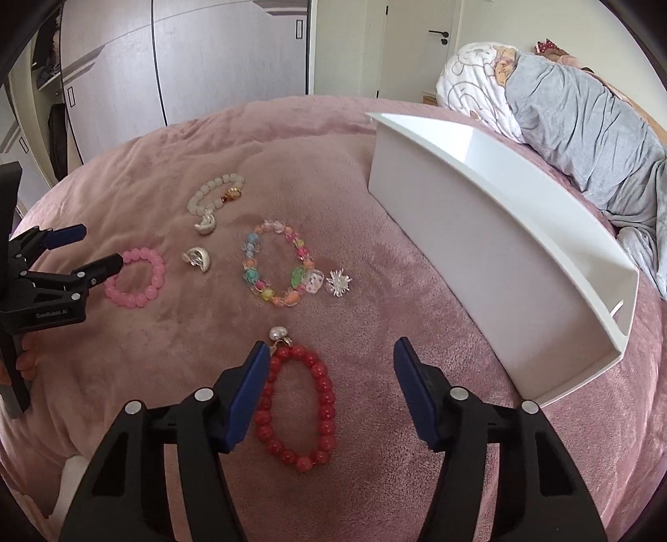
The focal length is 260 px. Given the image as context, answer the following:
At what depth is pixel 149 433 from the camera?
5.3cm

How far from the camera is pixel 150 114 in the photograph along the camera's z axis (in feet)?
3.209

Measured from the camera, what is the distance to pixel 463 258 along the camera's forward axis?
0.578 ft

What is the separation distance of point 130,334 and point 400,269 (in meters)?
0.231

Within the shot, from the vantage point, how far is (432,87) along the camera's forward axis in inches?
55.64

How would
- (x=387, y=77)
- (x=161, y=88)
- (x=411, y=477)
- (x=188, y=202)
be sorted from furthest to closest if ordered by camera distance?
(x=387, y=77)
(x=161, y=88)
(x=188, y=202)
(x=411, y=477)

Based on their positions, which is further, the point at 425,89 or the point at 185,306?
the point at 425,89

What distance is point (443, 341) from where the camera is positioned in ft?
0.543

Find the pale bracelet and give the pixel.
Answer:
(209, 194)

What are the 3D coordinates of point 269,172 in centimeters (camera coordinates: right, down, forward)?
(-7.6, -12.6, 28.4)

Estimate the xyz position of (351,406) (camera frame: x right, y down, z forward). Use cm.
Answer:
(1.1, 7.7, 13.9)

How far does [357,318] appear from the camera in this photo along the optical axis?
178 mm

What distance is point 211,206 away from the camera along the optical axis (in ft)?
0.794

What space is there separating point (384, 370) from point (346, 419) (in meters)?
0.040

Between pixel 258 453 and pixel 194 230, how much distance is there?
0.676ft

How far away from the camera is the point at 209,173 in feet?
0.919

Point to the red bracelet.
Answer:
[325,400]

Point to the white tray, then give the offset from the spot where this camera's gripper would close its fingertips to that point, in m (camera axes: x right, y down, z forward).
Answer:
[480, 250], offset (0.101, -0.055, 0.027)

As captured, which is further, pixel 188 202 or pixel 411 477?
pixel 188 202

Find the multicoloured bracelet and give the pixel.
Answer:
(250, 259)

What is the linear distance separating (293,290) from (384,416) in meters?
0.111
